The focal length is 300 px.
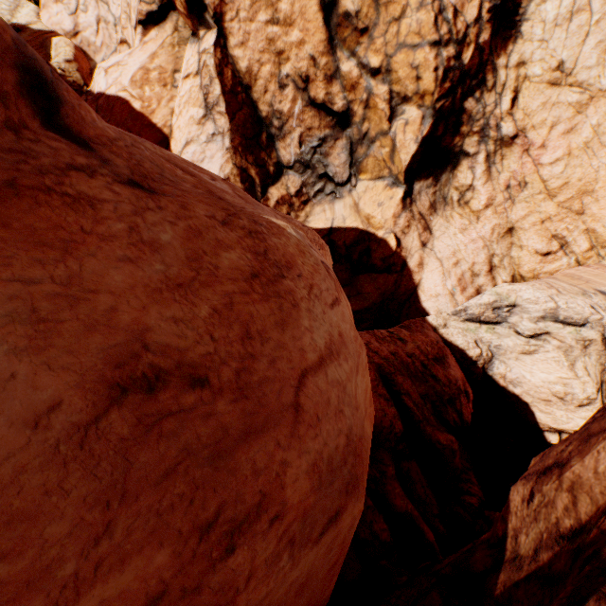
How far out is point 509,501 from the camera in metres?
5.30

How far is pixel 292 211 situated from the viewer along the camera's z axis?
58.6 feet

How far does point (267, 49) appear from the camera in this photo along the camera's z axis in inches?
591

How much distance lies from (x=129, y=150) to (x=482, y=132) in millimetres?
17117

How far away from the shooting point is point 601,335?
468 inches

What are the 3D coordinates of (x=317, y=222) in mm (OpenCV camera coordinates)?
(869, -4737, 17938)

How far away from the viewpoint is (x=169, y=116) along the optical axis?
17.9 metres

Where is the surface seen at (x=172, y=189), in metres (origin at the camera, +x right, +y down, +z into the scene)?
(-1.27, -1.10, 2.95)

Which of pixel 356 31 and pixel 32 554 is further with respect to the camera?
pixel 356 31

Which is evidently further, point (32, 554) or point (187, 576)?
point (187, 576)

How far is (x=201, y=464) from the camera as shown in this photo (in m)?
1.64

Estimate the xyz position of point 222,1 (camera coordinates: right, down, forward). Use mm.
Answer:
(-3781, -14253, 14320)

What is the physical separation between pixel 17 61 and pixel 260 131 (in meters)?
17.3

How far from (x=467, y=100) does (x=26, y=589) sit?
18699 millimetres

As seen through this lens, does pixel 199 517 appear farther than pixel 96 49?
No

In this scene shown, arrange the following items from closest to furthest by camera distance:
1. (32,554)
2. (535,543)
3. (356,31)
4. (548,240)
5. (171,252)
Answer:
1. (32,554)
2. (171,252)
3. (535,543)
4. (356,31)
5. (548,240)

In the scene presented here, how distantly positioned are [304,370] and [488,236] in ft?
54.1

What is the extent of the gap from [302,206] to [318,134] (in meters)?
3.92

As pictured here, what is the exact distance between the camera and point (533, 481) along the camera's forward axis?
4.86 meters

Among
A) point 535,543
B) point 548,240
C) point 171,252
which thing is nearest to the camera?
point 171,252

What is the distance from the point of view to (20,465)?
1.23 metres

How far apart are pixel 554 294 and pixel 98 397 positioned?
16.0 metres

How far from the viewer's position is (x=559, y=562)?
339 centimetres
